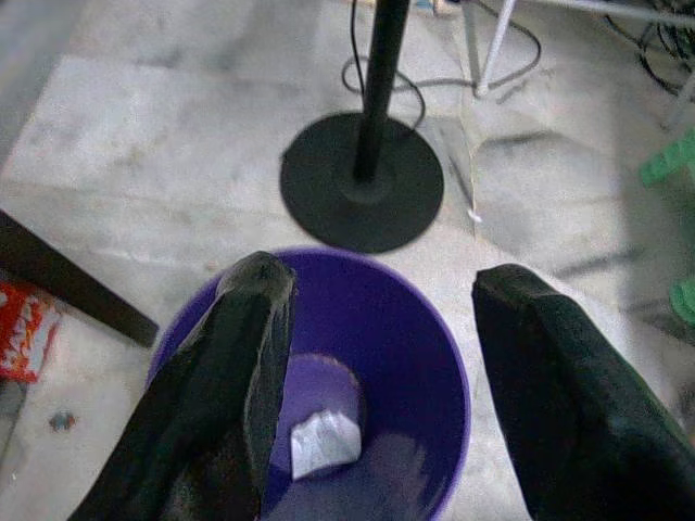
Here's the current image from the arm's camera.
What's the range from the camera to the crumpled white scrap located at column 326, row 441?
604 mm
Depth reading at the surface at column 659, row 85?
936 mm
Could you figure out which of the surface at column 550, row 292 and the surface at column 551, row 252 is farther away?
The surface at column 551, row 252
The surface at column 670, row 404 and the crumpled white scrap located at column 326, row 441: distance?
552 mm
